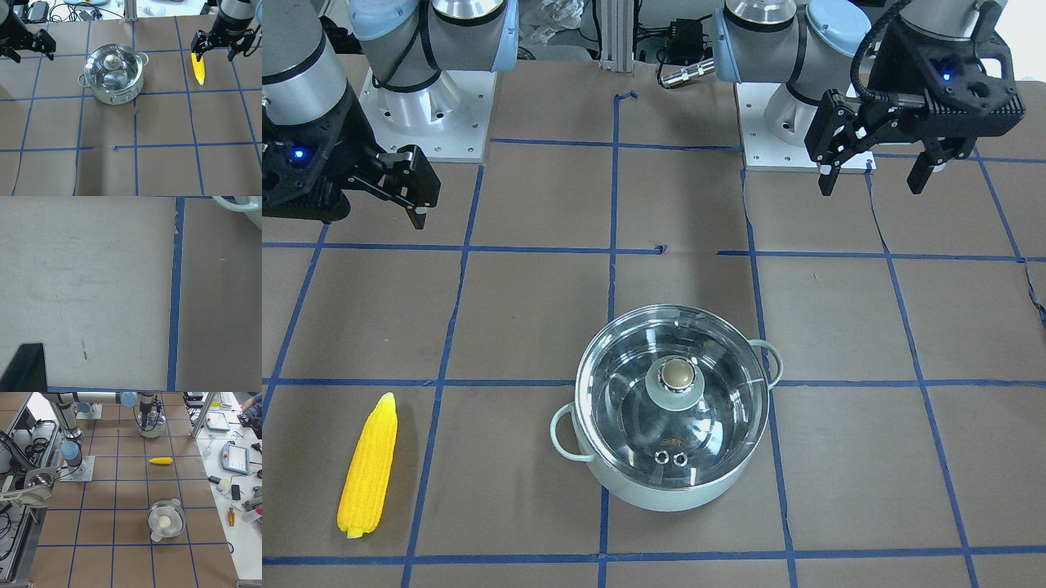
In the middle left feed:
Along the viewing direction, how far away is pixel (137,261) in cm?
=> I'd say 50.5 centimetres.
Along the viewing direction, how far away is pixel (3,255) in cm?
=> I'd say 51.0 centimetres.
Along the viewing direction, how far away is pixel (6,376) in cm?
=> I'd say 12.8 centimetres.
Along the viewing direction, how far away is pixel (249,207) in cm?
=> I'd say 38.1 centimetres.
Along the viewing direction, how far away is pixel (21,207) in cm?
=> I'd say 50.1 centimetres.
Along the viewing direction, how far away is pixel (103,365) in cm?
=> I'd say 52.6 centimetres.
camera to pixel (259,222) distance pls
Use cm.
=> Pixel (259,222) sits about 43.5 centimetres away.
